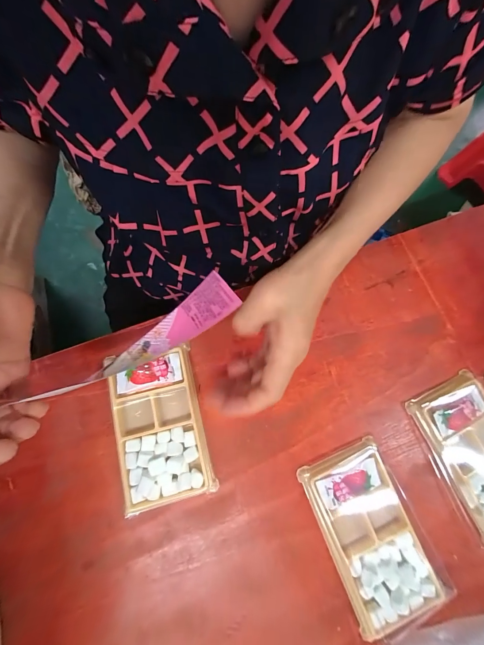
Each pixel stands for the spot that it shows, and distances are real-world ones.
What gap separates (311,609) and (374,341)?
9.48 inches

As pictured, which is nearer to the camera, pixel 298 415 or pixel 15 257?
pixel 15 257

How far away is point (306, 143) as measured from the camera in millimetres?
191

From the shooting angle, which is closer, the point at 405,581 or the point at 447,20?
the point at 447,20

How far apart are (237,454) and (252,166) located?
0.24 m

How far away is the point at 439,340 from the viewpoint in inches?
12.21

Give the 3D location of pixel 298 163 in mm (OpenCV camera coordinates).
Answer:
(40, -111, 203)

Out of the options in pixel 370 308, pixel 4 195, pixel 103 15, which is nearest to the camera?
pixel 103 15

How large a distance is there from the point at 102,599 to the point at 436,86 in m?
0.48

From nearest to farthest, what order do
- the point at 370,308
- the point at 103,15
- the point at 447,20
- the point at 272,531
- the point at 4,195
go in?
the point at 103,15, the point at 447,20, the point at 4,195, the point at 272,531, the point at 370,308

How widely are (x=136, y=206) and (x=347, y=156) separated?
0.555ft

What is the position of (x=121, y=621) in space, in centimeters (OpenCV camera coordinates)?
(-9.6, 23.9, 23.2)

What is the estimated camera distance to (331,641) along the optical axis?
234 mm

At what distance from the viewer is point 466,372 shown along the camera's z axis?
11.63 inches

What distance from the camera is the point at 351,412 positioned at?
0.28m

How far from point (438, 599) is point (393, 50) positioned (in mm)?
393

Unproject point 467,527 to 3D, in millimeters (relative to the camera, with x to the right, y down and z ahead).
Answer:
(200, 182, 258)

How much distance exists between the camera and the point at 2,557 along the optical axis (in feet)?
0.76

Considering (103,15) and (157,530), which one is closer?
(103,15)

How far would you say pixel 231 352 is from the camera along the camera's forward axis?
288 mm

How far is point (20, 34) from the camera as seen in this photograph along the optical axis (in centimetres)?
14.9

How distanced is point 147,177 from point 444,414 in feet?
1.08

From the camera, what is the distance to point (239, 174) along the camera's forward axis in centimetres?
20.5
